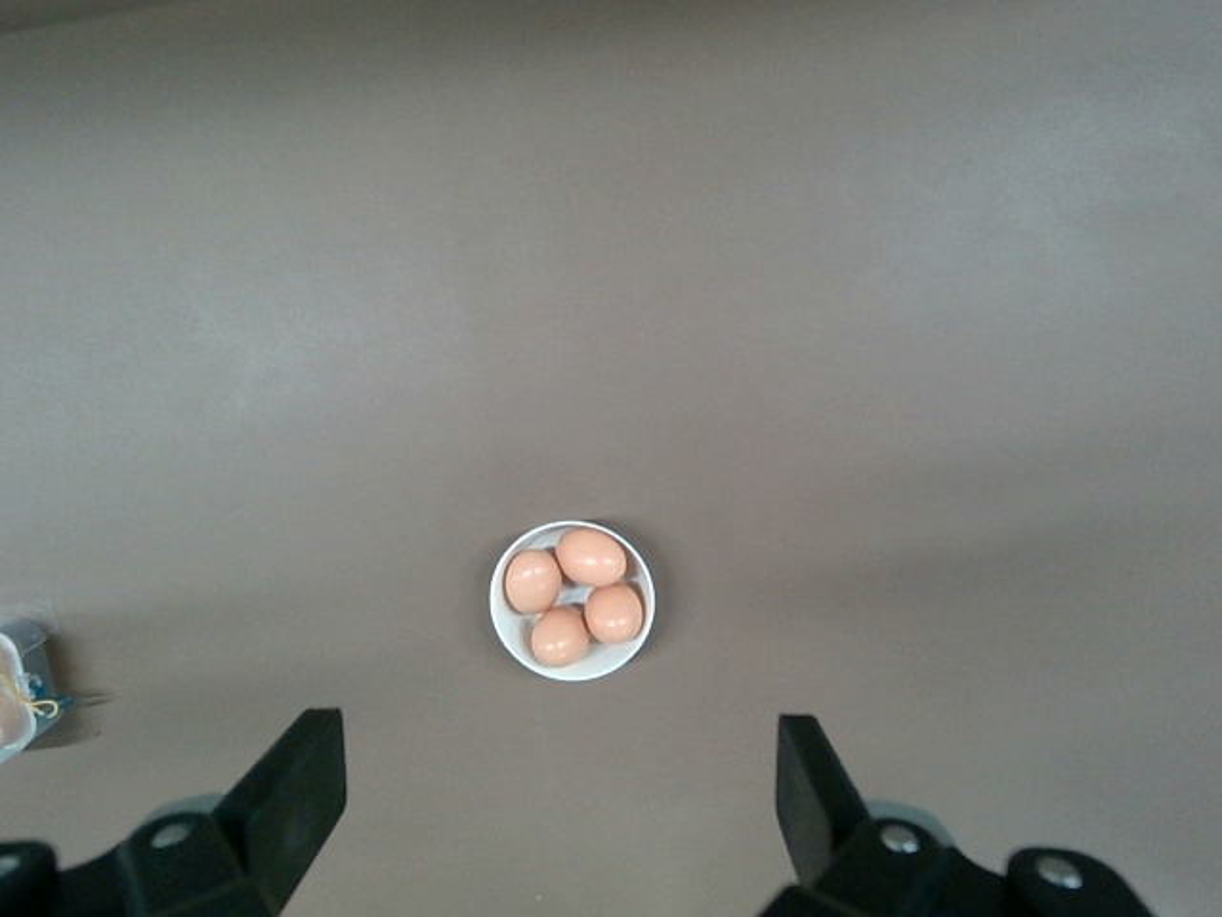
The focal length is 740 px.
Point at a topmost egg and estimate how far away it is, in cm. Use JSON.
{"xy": [592, 558], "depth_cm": 52.6}
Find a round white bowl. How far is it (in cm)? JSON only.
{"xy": [604, 658], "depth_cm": 53.7}
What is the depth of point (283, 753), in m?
0.129
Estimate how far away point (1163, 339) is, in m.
0.541
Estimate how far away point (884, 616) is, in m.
0.573
